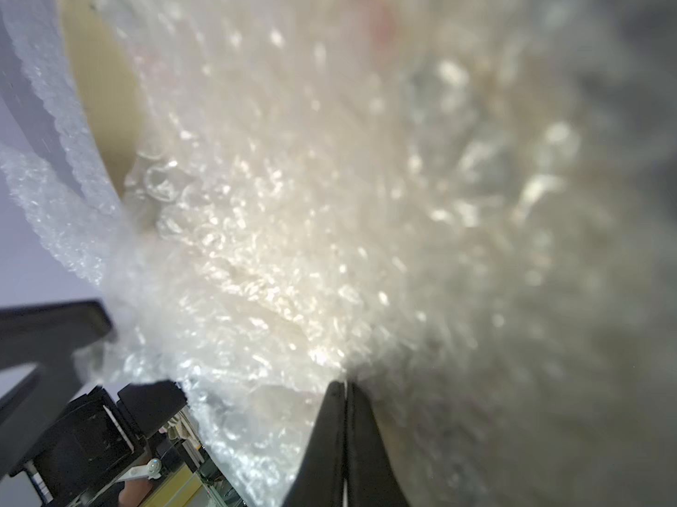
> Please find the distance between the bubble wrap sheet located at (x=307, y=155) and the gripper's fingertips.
Approximately 2.8in.
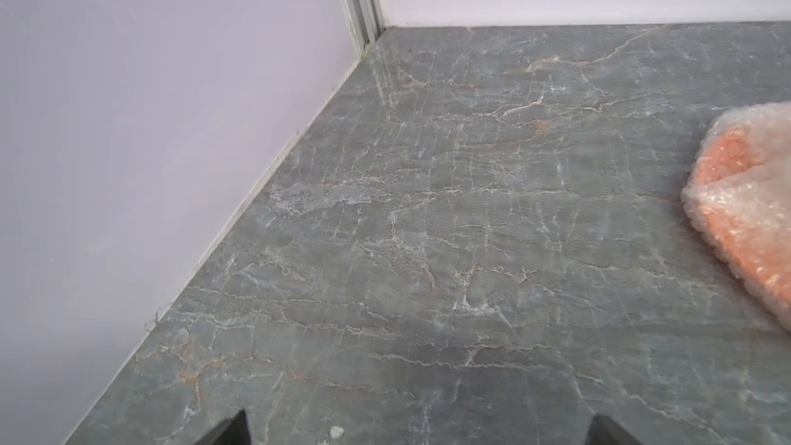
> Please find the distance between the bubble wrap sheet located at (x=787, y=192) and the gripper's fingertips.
Approximately 10.3in.
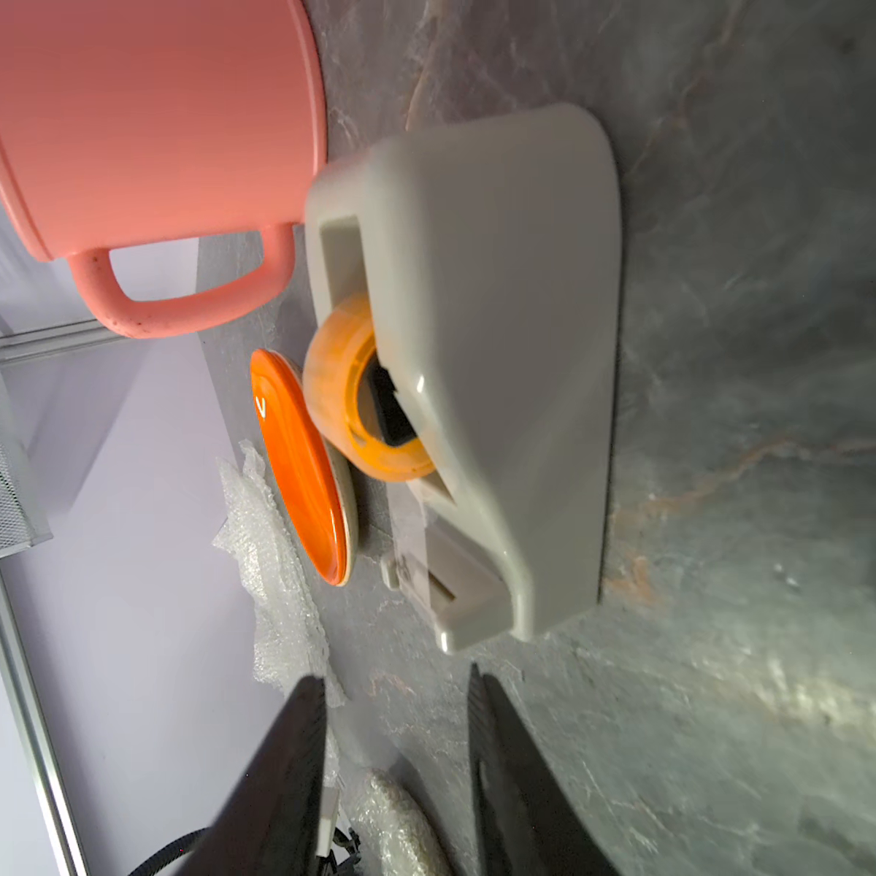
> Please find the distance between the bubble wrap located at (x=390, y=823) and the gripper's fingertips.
Approximately 12.8in.
